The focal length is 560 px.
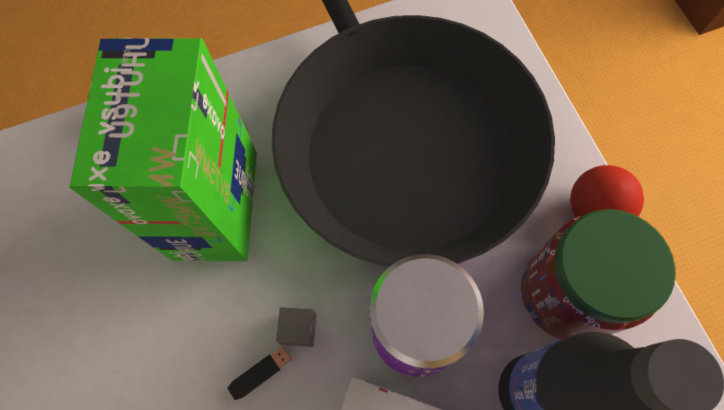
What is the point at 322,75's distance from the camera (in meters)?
0.520

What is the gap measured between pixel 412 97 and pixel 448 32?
0.067 meters

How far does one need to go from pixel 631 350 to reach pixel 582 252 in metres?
0.123

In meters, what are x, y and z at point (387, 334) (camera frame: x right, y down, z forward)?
(0.016, 0.082, 0.354)

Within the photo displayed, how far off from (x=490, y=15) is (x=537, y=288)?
0.295 meters

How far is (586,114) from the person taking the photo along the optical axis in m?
1.569

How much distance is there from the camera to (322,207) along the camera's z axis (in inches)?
19.43

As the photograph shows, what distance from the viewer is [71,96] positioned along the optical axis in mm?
1640

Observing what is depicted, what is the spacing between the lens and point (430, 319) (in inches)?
14.03

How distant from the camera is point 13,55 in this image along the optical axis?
5.563 feet

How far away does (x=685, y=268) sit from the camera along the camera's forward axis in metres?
1.412

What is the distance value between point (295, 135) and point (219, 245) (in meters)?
0.124

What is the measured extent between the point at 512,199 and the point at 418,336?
182 millimetres

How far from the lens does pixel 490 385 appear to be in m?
0.446

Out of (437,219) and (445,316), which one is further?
(437,219)

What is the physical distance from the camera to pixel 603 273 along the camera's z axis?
14.63 inches

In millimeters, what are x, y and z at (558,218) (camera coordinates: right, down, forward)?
(173, 12, 492)

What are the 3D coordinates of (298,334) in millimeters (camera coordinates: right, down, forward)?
(-50, 101, 438)

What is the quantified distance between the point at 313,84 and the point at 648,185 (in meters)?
1.268
